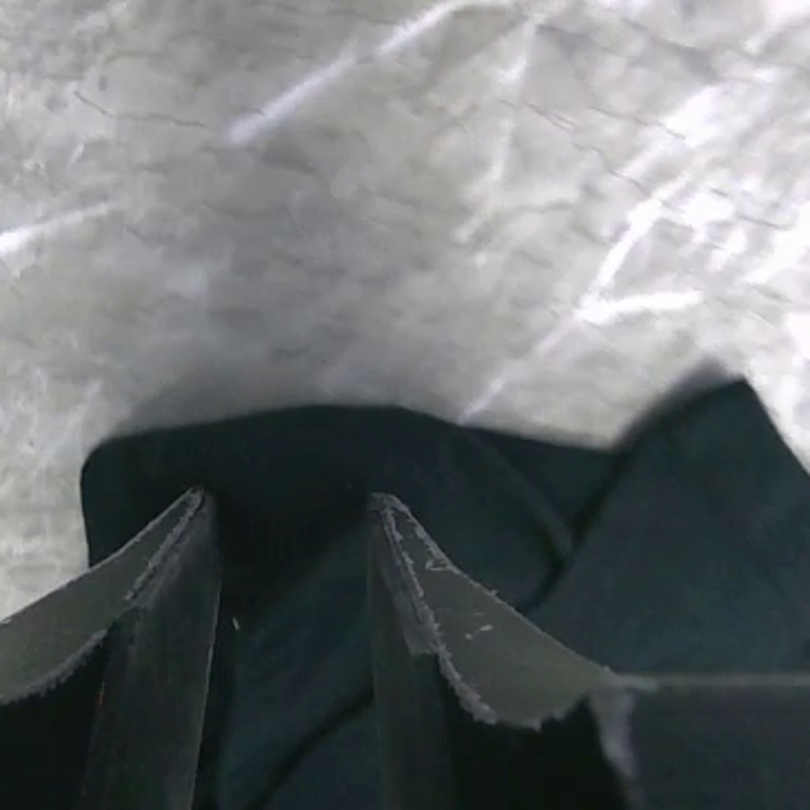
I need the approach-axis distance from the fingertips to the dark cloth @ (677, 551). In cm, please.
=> 2.9 centimeters
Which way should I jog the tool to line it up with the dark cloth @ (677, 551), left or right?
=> right
